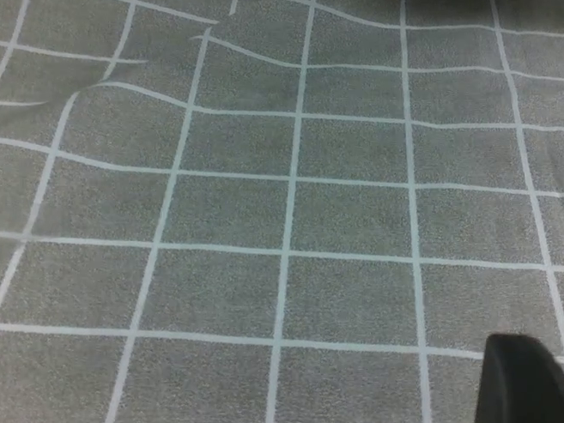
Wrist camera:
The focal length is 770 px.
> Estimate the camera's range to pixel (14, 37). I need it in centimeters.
Roughly 37.1 cm.
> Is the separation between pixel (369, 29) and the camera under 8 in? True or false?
False.
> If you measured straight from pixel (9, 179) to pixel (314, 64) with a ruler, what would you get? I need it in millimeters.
Roughly 146 mm.
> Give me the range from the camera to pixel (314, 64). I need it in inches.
Roughly 14.3 in.
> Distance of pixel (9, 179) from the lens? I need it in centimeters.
Roughly 30.4 cm.
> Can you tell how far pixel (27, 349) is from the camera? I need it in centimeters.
Roughly 25.6 cm.
